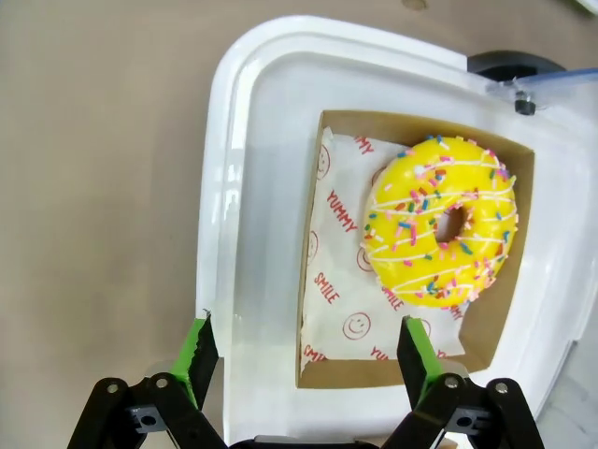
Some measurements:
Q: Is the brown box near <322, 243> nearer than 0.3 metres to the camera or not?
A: Yes.
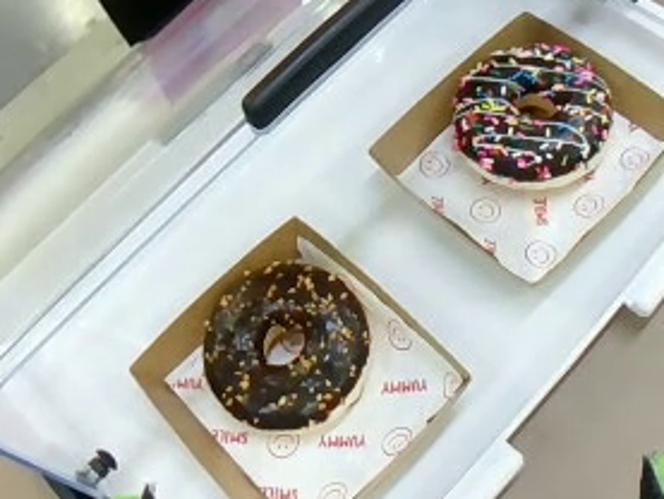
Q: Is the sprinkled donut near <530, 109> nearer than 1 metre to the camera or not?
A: Yes.
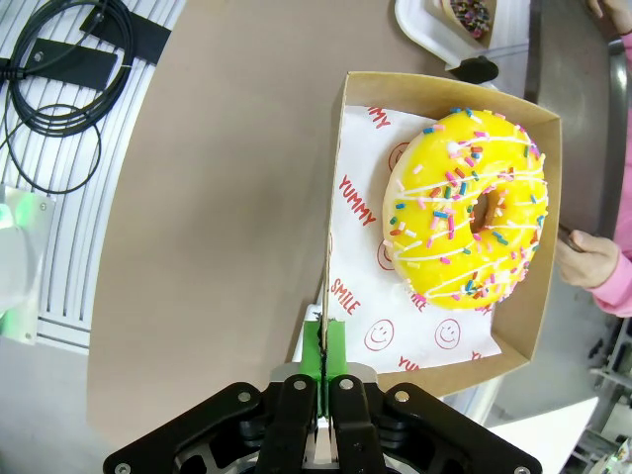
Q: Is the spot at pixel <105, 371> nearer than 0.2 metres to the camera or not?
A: No.
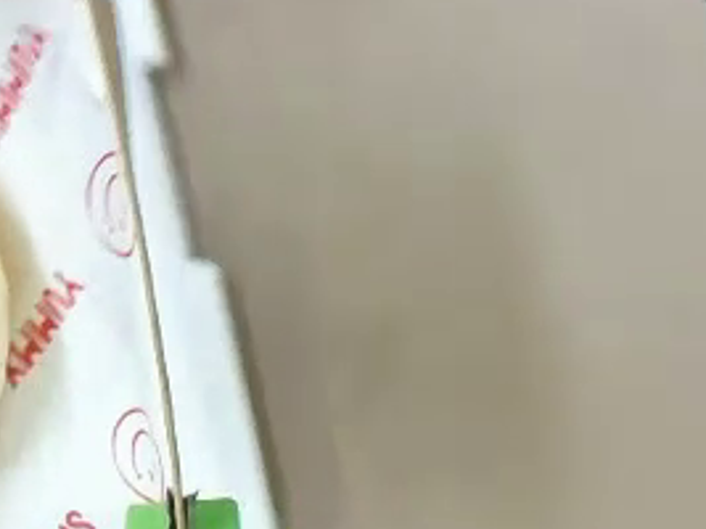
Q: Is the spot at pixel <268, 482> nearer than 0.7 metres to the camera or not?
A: Yes.
